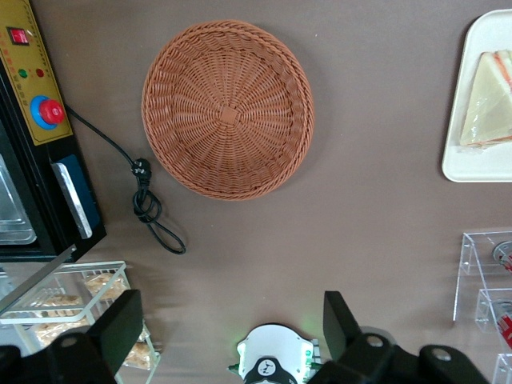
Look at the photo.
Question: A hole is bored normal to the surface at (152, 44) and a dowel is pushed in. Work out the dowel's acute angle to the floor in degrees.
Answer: 90°.

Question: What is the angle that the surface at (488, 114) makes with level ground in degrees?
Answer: 77°.

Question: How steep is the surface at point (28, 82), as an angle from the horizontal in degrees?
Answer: 90°.

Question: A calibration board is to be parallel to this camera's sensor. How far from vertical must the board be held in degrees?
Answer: 66°.

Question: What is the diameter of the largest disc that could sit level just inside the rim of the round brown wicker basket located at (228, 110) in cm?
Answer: 27.3 cm.

